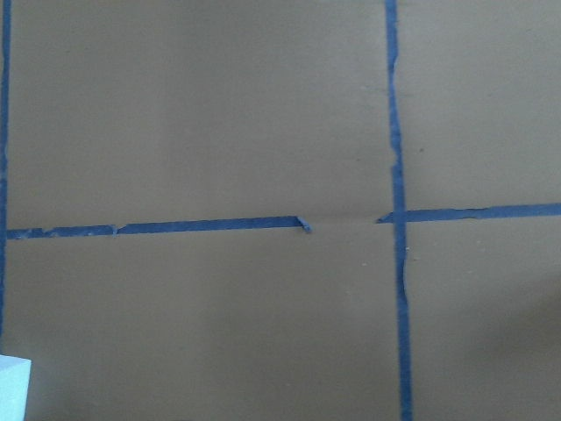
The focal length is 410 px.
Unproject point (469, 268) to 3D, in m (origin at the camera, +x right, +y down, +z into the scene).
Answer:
(0.158, 0.050, 0.342)

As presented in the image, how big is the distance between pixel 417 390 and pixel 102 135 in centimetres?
37.6

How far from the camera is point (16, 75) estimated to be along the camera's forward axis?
426 mm

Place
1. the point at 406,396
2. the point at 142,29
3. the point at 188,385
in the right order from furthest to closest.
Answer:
the point at 142,29
the point at 188,385
the point at 406,396

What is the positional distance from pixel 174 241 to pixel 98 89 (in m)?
0.175

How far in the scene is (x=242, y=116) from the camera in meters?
0.383

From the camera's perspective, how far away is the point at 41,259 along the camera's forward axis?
406 millimetres

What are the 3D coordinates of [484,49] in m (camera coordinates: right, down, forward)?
(0.177, -0.139, 0.353)

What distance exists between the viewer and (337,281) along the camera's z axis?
358 millimetres

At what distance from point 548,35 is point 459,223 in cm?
17.8

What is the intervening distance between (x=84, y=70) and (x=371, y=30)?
287 mm

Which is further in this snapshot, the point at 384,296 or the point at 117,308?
the point at 117,308

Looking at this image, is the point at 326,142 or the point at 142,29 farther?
the point at 142,29

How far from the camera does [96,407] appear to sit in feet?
1.261

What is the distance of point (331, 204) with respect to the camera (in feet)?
1.194

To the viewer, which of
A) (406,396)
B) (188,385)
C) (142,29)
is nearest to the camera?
(406,396)

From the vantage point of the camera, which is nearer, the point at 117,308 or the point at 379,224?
the point at 379,224

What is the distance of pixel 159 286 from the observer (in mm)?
384

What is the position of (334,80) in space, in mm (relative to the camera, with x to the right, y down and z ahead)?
(48, -118, 372)

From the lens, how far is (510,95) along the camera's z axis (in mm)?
347

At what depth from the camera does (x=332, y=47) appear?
0.374 meters

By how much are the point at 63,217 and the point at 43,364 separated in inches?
5.70

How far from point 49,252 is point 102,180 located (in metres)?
0.090
